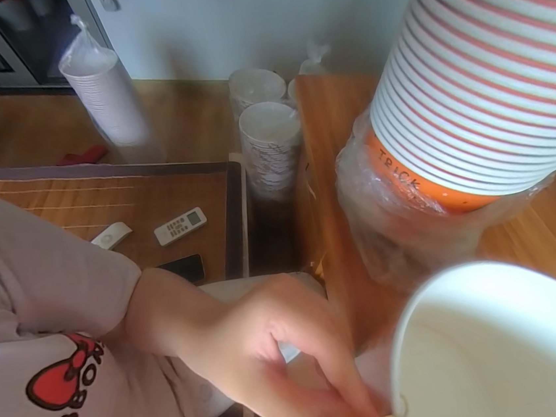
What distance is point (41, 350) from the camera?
0.644ft

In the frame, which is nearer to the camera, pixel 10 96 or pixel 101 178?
pixel 101 178

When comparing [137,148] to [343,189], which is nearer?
[343,189]

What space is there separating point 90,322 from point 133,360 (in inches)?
3.66

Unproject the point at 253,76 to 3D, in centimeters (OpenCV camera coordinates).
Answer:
(-8.2, -43.8, 85.8)

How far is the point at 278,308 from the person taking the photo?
5.84 inches

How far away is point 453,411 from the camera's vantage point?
234 mm

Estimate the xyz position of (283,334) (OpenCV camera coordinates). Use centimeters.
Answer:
(0.4, 7.3, 14.7)

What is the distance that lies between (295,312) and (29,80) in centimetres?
232.3

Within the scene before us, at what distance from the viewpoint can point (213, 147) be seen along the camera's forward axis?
1.706 m

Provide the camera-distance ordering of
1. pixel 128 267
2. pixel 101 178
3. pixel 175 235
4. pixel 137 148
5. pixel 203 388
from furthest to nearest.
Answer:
pixel 137 148
pixel 101 178
pixel 175 235
pixel 203 388
pixel 128 267

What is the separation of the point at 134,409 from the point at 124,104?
3.202ft

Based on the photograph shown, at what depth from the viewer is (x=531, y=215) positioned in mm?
341

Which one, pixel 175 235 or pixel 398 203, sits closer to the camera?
pixel 398 203

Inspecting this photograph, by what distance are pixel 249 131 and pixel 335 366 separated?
2.091 feet

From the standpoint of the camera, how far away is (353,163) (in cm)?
29.7

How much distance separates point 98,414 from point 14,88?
2291mm

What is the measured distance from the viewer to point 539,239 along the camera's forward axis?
34.4 cm

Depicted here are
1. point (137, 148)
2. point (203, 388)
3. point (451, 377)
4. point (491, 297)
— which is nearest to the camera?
point (491, 297)

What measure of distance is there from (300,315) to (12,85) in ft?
7.907

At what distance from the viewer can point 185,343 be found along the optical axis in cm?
20.5

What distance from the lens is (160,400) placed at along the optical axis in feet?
1.132

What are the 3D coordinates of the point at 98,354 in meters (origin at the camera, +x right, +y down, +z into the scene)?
(-0.175, 0.142, 0.253)
